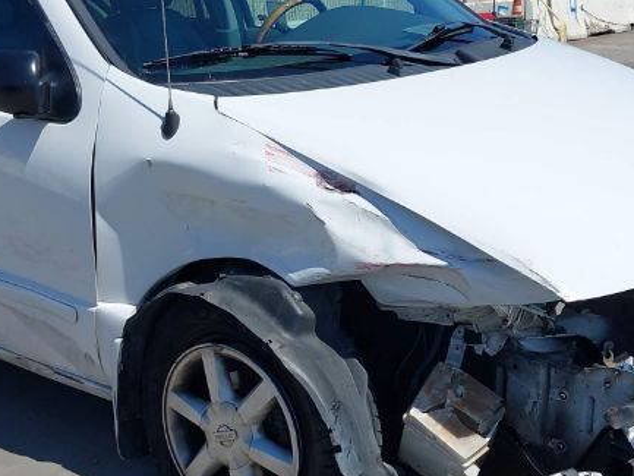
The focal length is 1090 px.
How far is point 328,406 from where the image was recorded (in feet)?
9.36

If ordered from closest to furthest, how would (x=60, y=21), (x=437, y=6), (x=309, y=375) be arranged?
(x=309, y=375), (x=60, y=21), (x=437, y=6)

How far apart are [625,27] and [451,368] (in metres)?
18.9

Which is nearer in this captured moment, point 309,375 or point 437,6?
point 309,375

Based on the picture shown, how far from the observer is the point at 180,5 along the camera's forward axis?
3.72 metres

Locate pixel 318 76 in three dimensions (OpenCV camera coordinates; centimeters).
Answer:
(0, -48, 331)

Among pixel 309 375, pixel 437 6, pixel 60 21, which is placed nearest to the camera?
pixel 309 375

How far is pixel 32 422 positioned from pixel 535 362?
7.25 feet

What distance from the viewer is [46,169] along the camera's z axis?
339 cm

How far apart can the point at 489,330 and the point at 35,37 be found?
1.73 metres

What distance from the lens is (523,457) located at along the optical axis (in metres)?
2.93

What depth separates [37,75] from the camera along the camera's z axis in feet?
10.8

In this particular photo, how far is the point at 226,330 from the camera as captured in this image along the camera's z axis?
3.06 metres

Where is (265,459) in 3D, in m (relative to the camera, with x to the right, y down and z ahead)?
(-0.15, 0.64, 3.11)

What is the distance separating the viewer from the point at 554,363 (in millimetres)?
2832

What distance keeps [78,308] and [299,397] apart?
89 cm

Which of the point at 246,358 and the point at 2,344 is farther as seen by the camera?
the point at 2,344

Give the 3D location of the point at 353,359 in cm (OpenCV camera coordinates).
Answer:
(10, 33, 298)

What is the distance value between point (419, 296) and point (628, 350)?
57 centimetres

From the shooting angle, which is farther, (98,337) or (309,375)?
(98,337)

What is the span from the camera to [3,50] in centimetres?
332

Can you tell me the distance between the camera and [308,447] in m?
2.97

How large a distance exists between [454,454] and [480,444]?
0.26 ft
